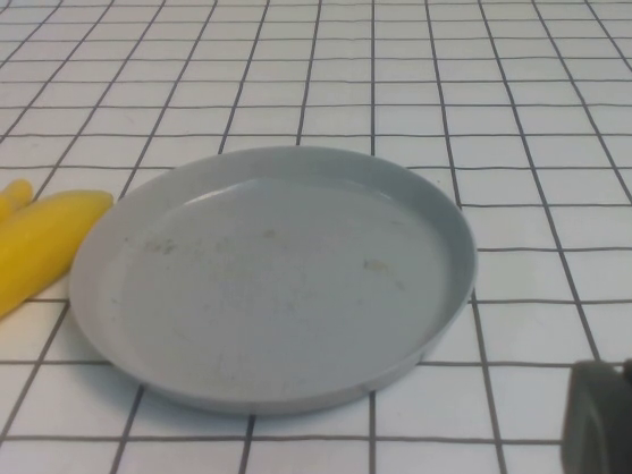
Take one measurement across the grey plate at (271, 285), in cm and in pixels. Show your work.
Real span ~ 19.2 cm
Edge pixels: (69, 280), (473, 280)
Span in the image = 473 - 69 = 404 px
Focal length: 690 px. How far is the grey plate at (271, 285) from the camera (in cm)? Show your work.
Distance from the camera = focal length * real span / span in the image = 690 * 19.2 / 404 = 32.8 cm
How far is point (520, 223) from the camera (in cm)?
40.1
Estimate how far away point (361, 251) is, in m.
0.370
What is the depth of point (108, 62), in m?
0.573
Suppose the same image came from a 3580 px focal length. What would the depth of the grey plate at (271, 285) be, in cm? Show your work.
Distance from the camera = focal length * real span / span in the image = 3580 * 19.2 / 404 = 170.1 cm
